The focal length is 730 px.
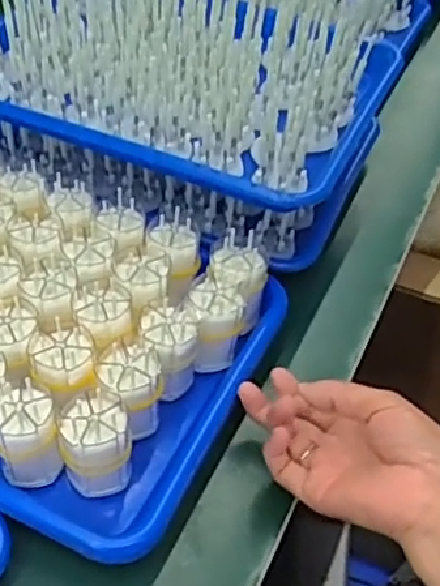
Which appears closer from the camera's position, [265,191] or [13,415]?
[13,415]

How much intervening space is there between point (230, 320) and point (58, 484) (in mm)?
150

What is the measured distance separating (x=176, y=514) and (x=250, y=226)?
0.267m

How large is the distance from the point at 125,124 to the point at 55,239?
0.379 feet

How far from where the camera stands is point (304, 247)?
60.8 centimetres

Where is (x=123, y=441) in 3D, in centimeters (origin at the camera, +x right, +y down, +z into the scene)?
(-5.5, 8.4, 40.3)

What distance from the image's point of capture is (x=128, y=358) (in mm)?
434

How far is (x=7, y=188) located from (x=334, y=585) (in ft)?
1.442

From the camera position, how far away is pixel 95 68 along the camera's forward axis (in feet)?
1.882

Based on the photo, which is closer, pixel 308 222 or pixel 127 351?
pixel 127 351

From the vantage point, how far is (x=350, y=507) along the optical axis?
402 mm

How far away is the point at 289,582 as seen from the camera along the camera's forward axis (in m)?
0.638

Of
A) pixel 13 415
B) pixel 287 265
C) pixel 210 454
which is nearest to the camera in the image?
pixel 13 415

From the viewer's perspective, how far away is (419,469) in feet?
1.265

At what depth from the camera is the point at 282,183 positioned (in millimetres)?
527

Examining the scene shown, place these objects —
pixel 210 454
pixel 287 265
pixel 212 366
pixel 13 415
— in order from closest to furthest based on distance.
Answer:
pixel 13 415, pixel 210 454, pixel 212 366, pixel 287 265

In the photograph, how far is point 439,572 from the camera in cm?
36.7

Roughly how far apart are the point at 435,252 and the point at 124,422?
640mm

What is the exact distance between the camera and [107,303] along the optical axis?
1.517ft

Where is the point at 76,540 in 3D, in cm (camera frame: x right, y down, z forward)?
(-8.1, 14.0, 39.8)

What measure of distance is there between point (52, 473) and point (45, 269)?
0.133m

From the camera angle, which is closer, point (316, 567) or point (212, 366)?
point (212, 366)

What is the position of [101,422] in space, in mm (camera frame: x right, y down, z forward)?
(-66, 72, 399)
